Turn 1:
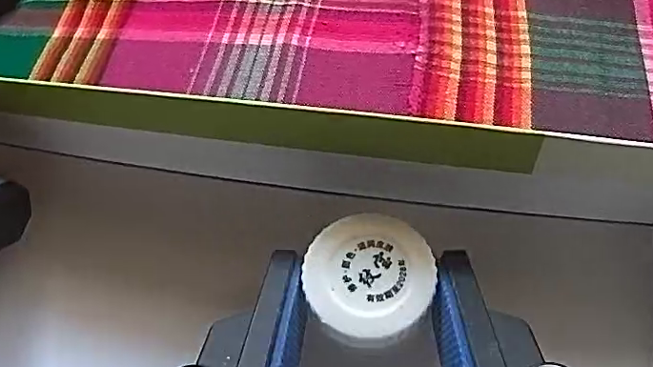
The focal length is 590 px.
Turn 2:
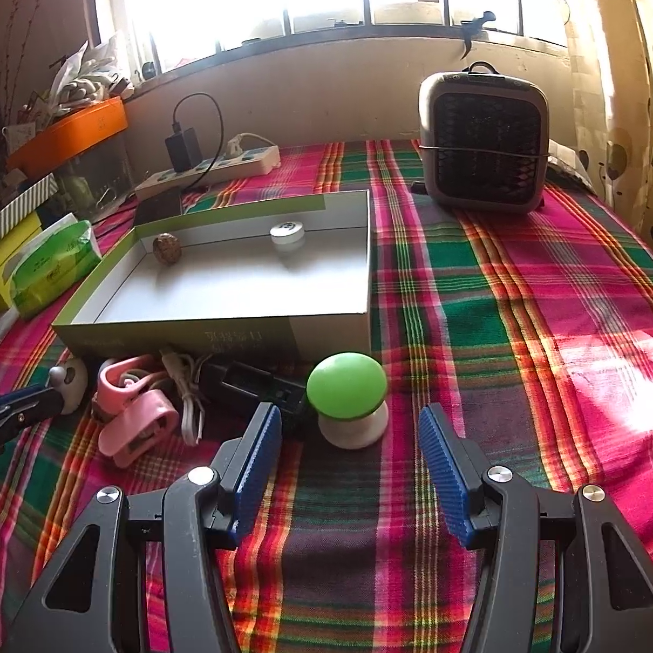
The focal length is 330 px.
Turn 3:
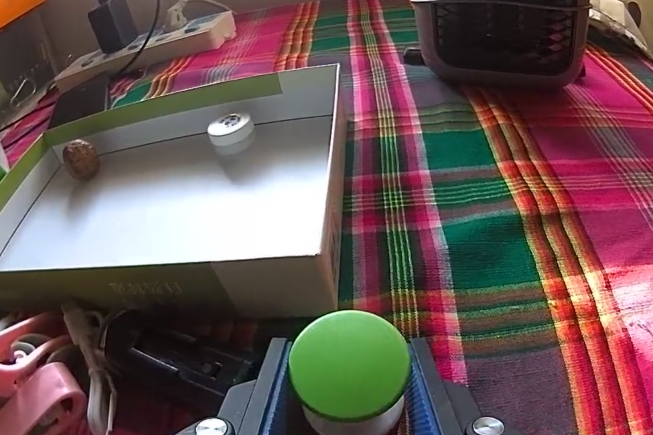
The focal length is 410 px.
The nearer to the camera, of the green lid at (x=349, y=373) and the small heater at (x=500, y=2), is the green lid.
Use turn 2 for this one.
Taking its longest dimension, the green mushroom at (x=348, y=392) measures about 44 millimetres.
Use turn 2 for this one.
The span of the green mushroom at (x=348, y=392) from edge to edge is 30 millimetres.
